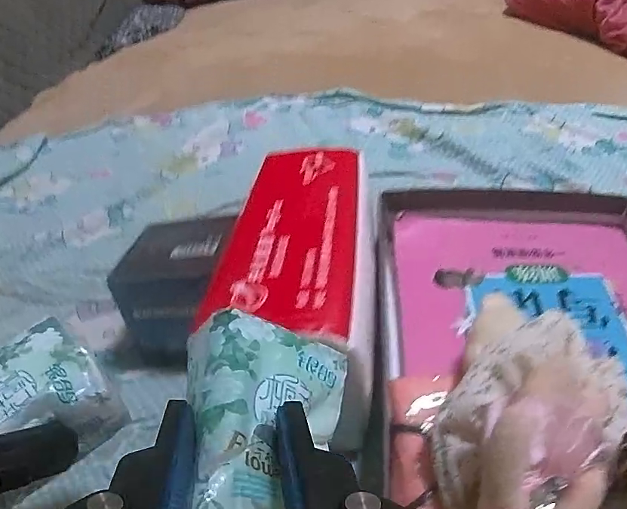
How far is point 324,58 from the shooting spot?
774 millimetres

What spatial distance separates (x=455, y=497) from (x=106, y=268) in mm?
332

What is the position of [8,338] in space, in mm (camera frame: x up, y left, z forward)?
(-65, 244, 314)

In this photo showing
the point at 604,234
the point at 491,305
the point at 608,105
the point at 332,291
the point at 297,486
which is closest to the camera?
the point at 297,486

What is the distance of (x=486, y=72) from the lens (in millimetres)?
667

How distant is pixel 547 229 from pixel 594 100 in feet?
1.270

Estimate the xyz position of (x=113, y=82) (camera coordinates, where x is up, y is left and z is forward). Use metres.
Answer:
(0.369, 0.402, 0.864)

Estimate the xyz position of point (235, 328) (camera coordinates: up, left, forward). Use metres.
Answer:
(-0.021, 0.022, 0.132)

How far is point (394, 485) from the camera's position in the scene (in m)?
0.187

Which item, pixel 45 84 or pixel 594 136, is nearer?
pixel 594 136

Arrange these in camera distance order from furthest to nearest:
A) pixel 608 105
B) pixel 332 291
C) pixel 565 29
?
1. pixel 565 29
2. pixel 608 105
3. pixel 332 291

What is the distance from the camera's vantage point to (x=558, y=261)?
12.42 inches

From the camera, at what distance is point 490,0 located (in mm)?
1216

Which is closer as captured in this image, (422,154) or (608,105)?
(422,154)

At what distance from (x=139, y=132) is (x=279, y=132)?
0.210 meters

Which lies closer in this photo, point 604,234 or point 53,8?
point 604,234

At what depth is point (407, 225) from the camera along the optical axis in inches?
13.79

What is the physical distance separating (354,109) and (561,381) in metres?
0.474

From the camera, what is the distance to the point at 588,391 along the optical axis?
0.549ft

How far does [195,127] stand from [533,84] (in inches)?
19.83

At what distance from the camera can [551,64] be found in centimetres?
70.0

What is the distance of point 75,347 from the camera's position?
148mm

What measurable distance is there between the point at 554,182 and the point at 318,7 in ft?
3.477
